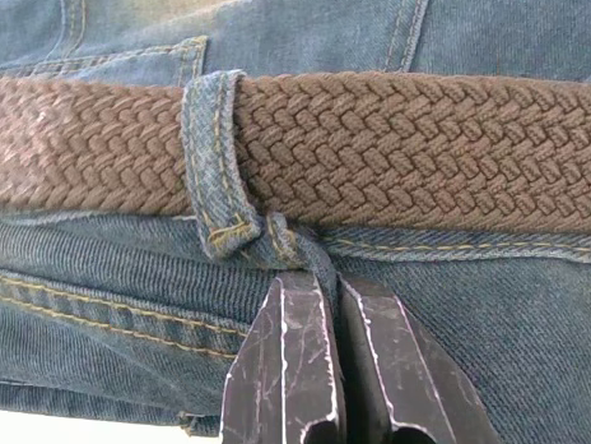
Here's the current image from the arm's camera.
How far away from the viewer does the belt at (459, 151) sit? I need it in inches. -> 4.0
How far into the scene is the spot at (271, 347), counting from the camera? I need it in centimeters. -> 6.8
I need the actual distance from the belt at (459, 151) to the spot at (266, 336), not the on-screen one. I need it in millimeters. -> 57
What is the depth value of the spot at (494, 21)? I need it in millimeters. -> 126
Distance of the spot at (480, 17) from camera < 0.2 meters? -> yes
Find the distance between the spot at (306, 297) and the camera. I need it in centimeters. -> 7.8
